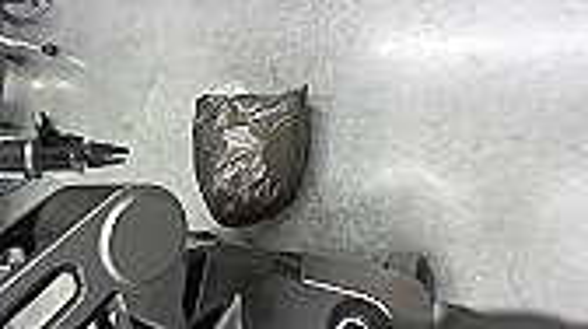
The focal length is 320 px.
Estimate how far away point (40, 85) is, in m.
1.82
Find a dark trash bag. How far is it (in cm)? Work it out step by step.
Position in the image: (253, 127)
Edges: (248, 96), (257, 222)
Size in pixels = sqrt((257 - 248)^2 + (222 - 96)^2) = 126 px
Real size ≈ 28.9 cm
Distance from the camera = focal length * real size / size in pixels = 320 * 28.9 / 126 = 73.4 cm
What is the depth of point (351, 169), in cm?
74.7
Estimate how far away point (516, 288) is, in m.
0.57
